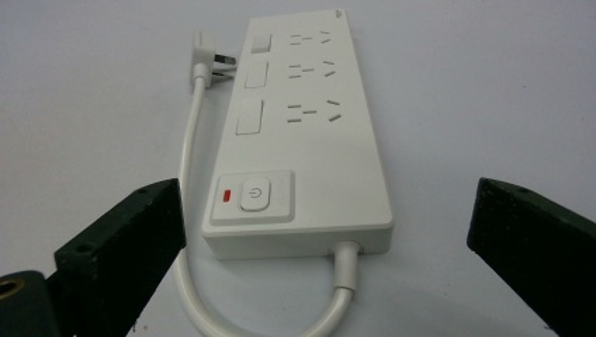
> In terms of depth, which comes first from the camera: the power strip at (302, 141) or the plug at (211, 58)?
the power strip
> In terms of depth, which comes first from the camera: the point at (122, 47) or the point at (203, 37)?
the point at (203, 37)
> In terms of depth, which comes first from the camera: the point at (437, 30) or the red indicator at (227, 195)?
the red indicator at (227, 195)
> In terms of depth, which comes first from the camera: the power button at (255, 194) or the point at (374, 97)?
the power button at (255, 194)
